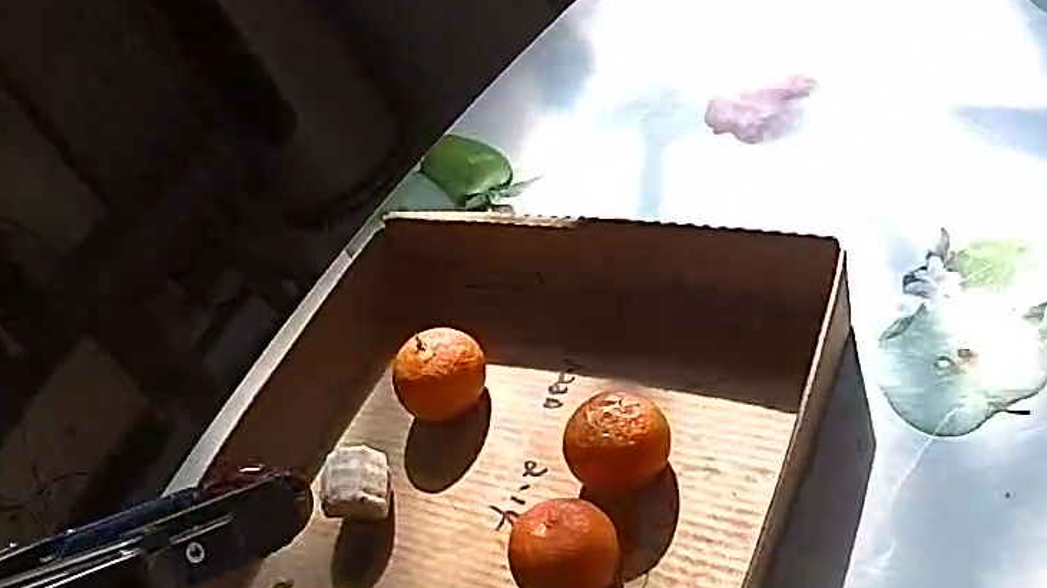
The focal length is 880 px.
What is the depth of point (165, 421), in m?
1.737
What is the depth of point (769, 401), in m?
0.284
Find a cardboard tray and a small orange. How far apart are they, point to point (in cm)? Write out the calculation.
Cardboard tray: pixel (726, 324), depth ≈ 30.7 cm
Small orange: pixel (560, 544), depth ≈ 25.1 cm
Difference in the image plane ≈ 9.1 cm
Depth difference = 30.7 − 25.1 = 5.6 cm
Straight-line distance = √(difference in the image plane² + depth difference²) = √(9.1² + 5.6²) = 10.7 cm
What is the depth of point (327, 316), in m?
0.354
